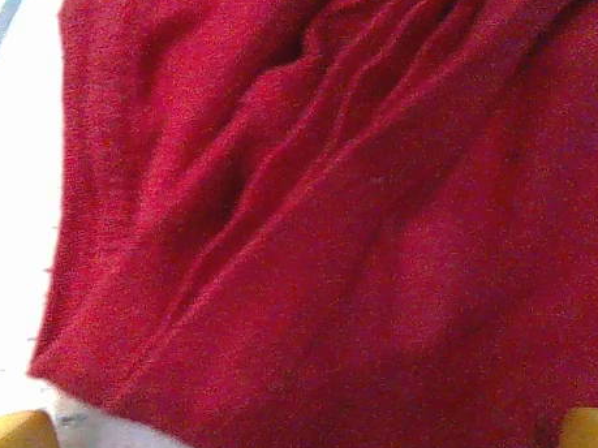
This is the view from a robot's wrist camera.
Q1. I'd like the distance from the camera to point x=373, y=219. Answer in mm.
A1. Close to 102 millimetres.

Q2. Check whether the distance from the camera to point x=254, y=41 exceeds 60 millimetres. Yes or no?
A2. Yes.

Q3. Tell me the distance between the camera and point x=299, y=172. Answer in mm.
A3. Looks like 101 millimetres.

Q4. What distance separates point x=468, y=180 from the camera in mm?
A4. Close to 107 millimetres.

Q5. Tell me how far into the scene point x=490, y=446 sits, measured from the camera. Answer in mm.
A5. Its depth is about 104 millimetres.

Q6. How far away from the viewer does point x=438, y=267 sit in mm?
A6. About 103 millimetres.

